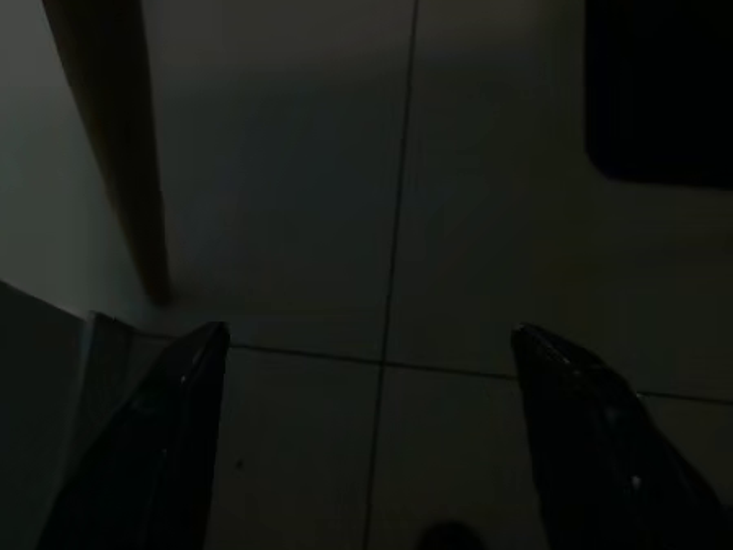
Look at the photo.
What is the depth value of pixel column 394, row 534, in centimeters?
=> 64.7 centimeters
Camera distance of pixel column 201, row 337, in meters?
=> 0.102 meters
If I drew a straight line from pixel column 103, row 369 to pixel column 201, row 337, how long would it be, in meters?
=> 0.571 meters
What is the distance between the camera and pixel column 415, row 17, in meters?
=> 0.804 meters
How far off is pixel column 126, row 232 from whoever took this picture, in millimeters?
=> 518 millimeters
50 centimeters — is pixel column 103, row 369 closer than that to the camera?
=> No
